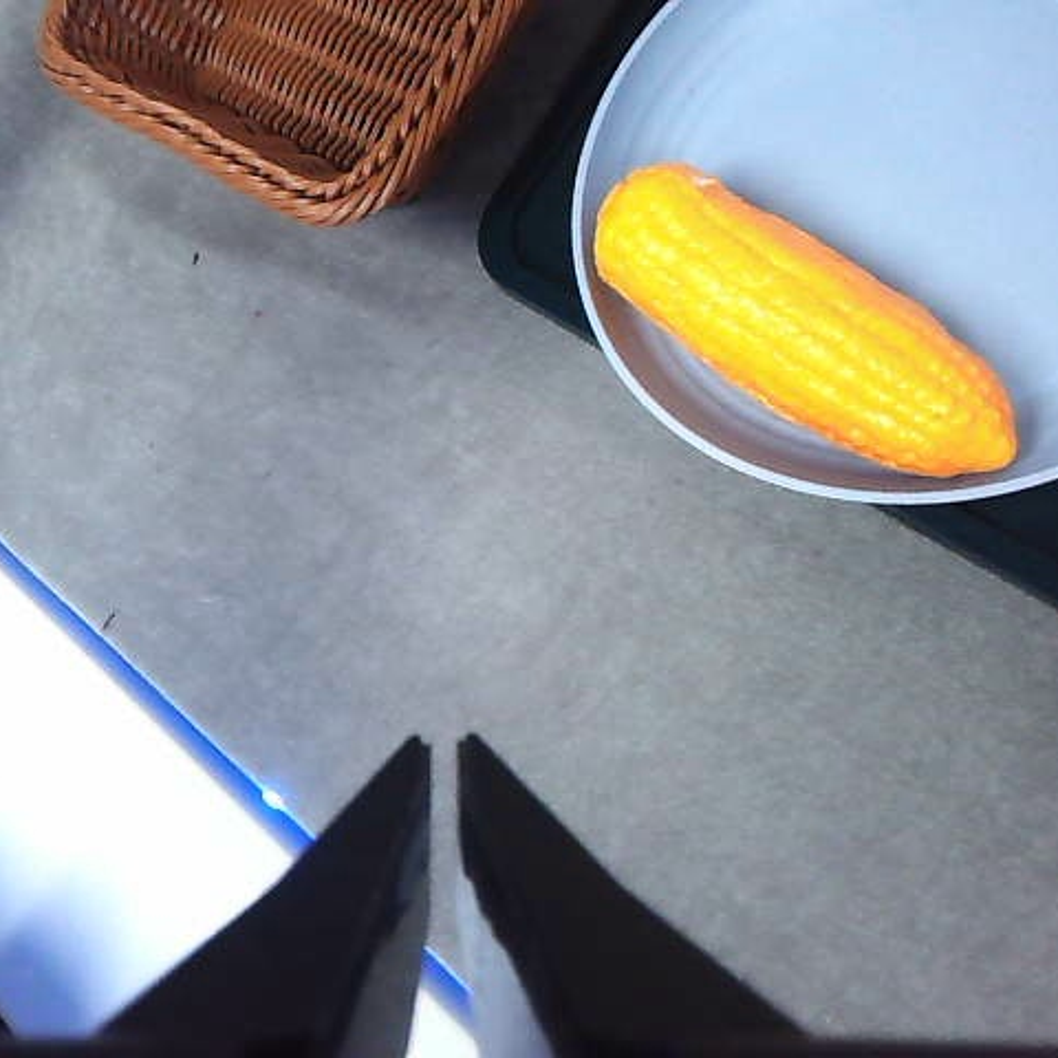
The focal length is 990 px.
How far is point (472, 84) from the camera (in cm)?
33.0
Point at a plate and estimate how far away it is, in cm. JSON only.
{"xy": [942, 137], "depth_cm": 31.1}
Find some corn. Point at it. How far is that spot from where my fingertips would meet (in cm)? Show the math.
Where the fingertips would meet: pixel (446, 764), depth ≈ 12.3 cm
Corn: pixel (770, 307), depth ≈ 27.8 cm
Ahead = object depth - fingertip depth = 27.8 - 12.3 = 15.5 cm
Right of the fingertips ≈ 9.1 cm
Down from the fingertips ≈ -9.1 cm
Distance = sqrt(ahead^2 + right^2 + down^2) = sqrt(15.5^2 + 9.1^2 + (-9.1)^2) = 20.1 cm
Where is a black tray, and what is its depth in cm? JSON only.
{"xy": [1054, 538], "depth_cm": 28.0}
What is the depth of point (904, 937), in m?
0.279
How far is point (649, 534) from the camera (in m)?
0.329
